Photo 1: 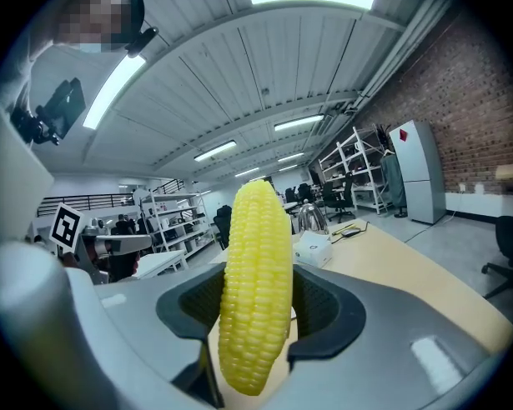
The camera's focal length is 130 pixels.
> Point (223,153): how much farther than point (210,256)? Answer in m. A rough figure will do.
0.8
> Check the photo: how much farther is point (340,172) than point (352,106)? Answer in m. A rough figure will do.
1.6
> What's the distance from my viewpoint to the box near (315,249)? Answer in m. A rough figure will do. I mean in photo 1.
0.4
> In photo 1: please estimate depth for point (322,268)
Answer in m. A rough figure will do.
0.4
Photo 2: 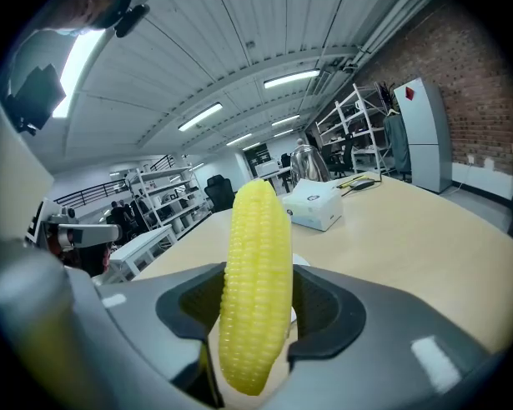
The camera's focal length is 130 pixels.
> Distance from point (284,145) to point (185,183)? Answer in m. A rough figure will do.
4.1
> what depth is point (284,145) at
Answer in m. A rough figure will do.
4.9
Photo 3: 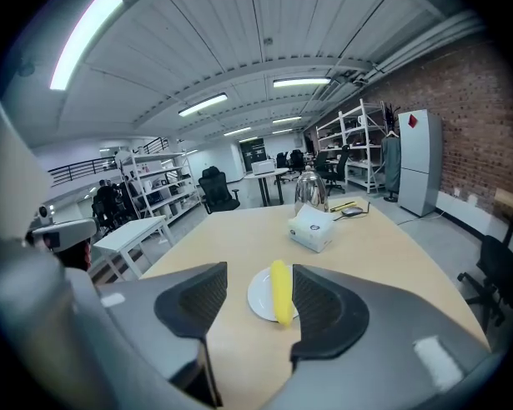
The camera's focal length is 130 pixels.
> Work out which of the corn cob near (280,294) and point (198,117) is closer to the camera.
corn cob near (280,294)
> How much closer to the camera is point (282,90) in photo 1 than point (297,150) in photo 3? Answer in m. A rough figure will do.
2.5
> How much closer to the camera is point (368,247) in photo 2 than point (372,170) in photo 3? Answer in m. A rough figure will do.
1.8
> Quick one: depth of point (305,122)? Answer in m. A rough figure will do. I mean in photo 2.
4.5
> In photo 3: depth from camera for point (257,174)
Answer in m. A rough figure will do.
2.5
